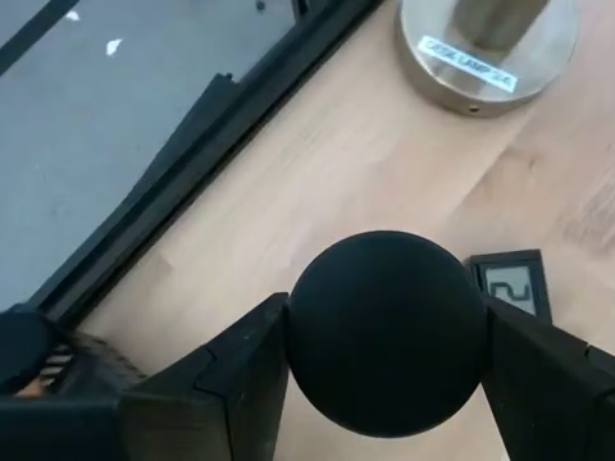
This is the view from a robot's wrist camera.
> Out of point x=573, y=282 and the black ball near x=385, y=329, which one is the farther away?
Point x=573, y=282.
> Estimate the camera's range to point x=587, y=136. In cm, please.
Approx. 21.9 centimetres.
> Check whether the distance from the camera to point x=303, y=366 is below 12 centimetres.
Yes.
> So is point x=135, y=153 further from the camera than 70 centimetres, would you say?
Yes.
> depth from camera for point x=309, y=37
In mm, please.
Approx. 230 millimetres.
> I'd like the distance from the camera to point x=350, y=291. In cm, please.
Approx. 8.6 centimetres.
